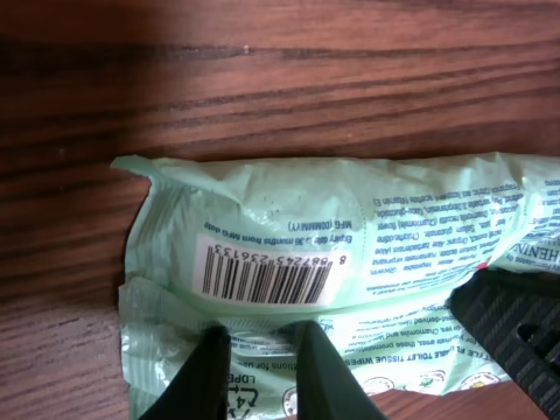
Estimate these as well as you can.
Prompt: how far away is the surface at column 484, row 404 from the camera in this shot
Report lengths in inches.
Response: roughly 8.9 inches

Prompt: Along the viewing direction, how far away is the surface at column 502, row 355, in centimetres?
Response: roughly 10.3 centimetres

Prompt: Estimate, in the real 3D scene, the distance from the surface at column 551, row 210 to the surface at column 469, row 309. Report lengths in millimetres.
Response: roughly 32 millimetres

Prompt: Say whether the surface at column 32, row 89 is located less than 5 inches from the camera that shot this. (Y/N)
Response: Y

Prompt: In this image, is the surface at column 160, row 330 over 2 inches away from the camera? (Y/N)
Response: Y

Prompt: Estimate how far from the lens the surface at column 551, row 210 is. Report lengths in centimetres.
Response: roughly 9.6 centimetres

